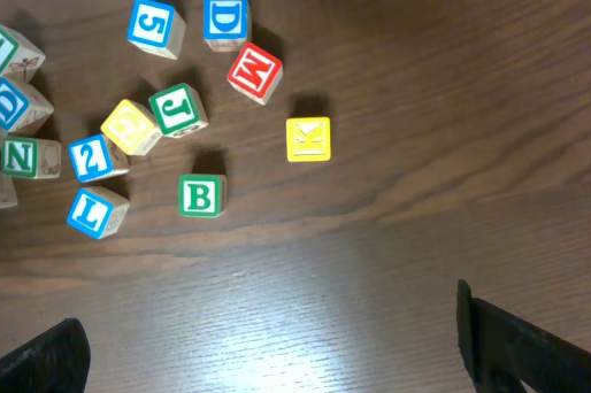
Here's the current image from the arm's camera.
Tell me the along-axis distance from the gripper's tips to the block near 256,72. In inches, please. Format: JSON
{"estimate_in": 8.1}
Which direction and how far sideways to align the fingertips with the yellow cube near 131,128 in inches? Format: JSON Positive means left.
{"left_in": 3.8}
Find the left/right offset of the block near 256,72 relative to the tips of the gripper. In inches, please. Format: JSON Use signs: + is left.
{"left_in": 0.2}
